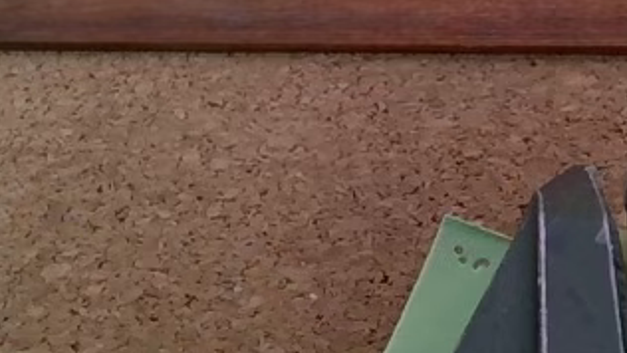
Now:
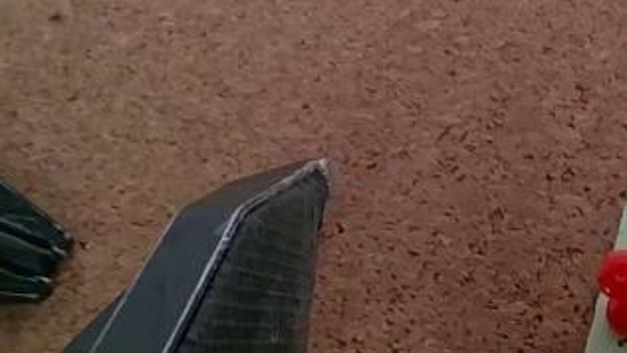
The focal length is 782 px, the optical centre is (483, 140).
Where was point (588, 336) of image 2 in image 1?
out of view
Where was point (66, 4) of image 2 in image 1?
out of view
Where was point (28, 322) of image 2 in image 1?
out of view
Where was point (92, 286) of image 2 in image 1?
out of view
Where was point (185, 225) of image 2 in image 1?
on the gripper
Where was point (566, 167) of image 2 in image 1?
out of view
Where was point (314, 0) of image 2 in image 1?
out of view
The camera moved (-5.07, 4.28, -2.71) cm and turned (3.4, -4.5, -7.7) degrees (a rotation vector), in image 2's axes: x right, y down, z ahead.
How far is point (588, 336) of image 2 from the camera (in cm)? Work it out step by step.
In image 1: out of view, so can't triangulate
Depth ≈ 11.0 cm
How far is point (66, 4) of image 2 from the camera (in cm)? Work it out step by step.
In image 1: out of view, so can't triangulate
Depth ≈ 17.5 cm
